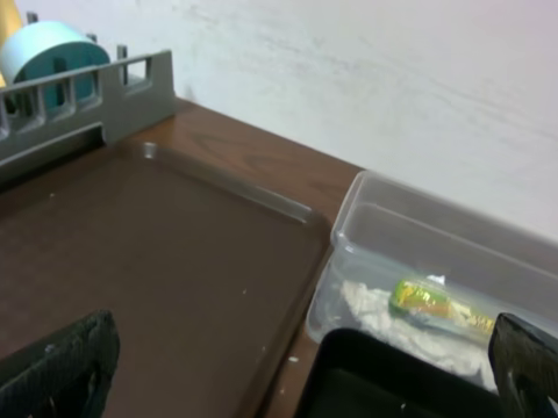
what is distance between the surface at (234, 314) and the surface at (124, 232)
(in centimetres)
About 13.9 centimetres.
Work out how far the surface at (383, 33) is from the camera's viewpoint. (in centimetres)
About 49.5 centimetres.
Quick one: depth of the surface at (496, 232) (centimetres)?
About 35.6 centimetres.
